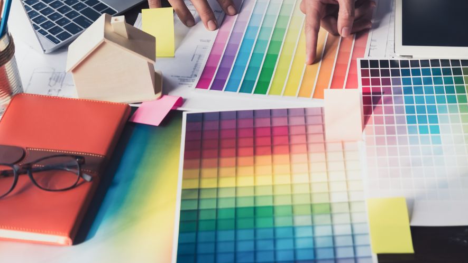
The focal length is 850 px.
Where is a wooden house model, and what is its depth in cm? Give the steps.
Position in the image: (113, 63)
Opposite edges: (74, 41), (161, 88)
Size in pixels = sqrt((161 - 74)**2 + (88 - 41)**2) = 99 px
Actual size ~ 11.9 cm
Distance = focal length * actual size / size in pixels = 850 * 11.9 / 99 = 102.2 cm
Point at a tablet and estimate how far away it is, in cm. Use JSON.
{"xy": [458, 8], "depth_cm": 114.1}
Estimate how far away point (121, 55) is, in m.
1.022
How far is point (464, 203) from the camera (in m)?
0.943
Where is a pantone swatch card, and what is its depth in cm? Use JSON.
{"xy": [452, 146], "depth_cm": 99.1}
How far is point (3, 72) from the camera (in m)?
1.006
